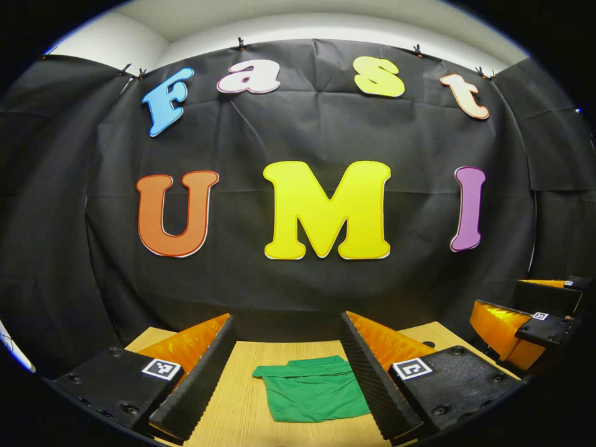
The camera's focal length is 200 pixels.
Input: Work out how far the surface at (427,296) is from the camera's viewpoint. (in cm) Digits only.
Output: 47.1
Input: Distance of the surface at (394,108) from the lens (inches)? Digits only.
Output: 17.3
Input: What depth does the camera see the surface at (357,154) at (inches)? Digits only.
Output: 17.5
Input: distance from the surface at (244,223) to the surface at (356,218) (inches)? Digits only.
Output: 10.3
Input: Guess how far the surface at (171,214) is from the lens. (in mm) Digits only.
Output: 438
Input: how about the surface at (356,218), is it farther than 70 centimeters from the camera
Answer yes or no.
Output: No
